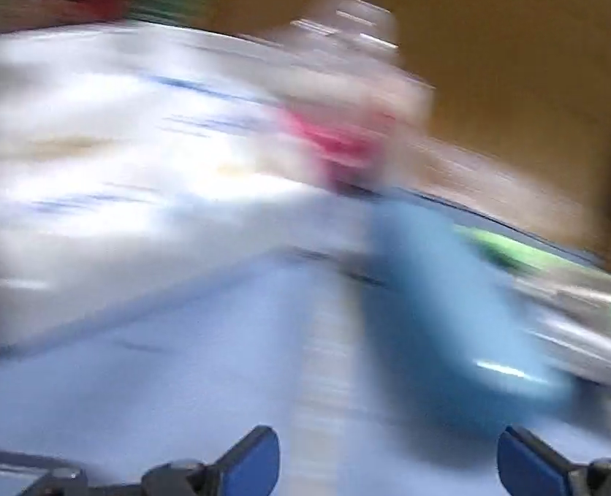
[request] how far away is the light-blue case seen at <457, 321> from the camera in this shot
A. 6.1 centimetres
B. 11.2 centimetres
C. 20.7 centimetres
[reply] C
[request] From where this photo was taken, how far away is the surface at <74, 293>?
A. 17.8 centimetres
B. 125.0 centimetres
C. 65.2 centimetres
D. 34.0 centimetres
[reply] A
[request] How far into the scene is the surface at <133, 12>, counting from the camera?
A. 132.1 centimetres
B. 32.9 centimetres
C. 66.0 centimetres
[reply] B
